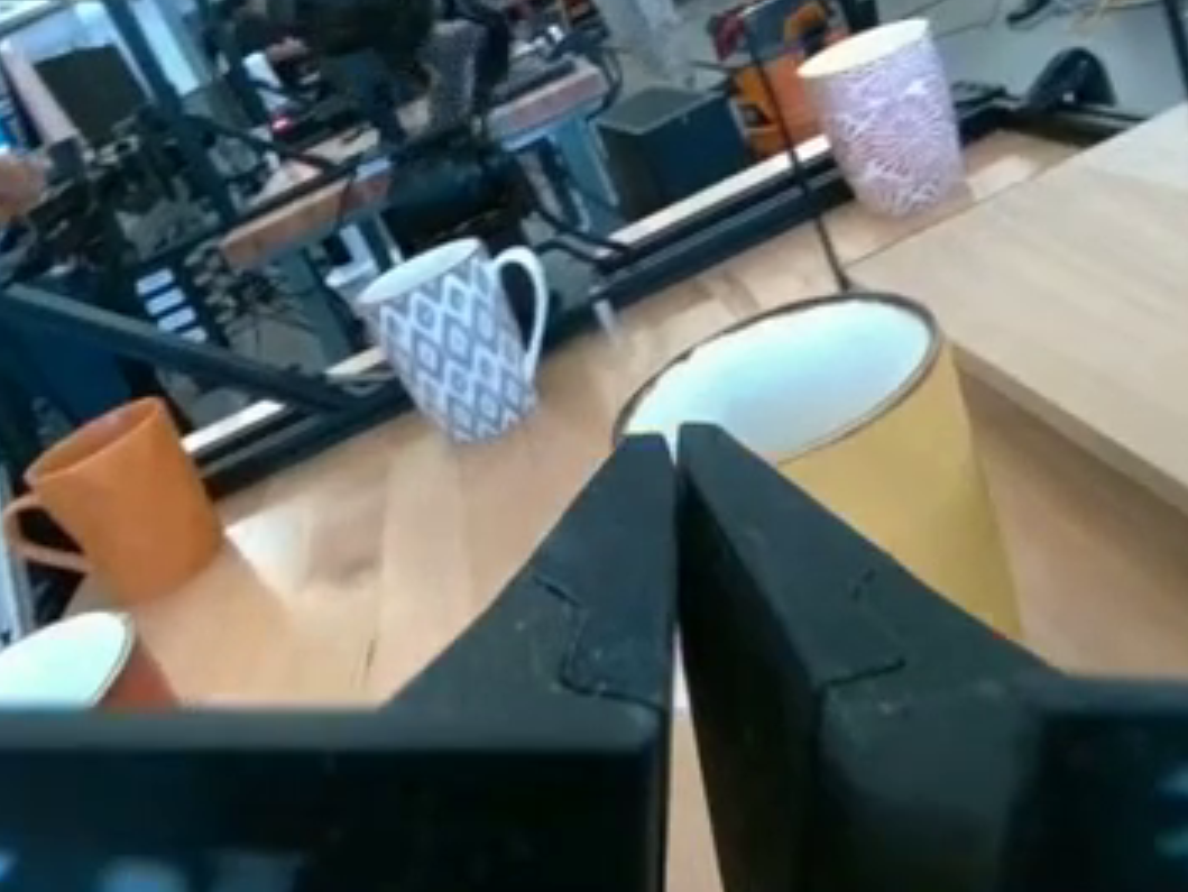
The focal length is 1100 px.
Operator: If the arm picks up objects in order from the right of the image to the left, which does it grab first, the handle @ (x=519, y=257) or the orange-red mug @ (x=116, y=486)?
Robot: The handle.
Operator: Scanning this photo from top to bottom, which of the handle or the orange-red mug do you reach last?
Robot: The orange-red mug.
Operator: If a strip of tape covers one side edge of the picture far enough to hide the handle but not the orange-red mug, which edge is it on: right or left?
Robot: Right.
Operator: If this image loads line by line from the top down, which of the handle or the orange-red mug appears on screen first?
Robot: The handle.
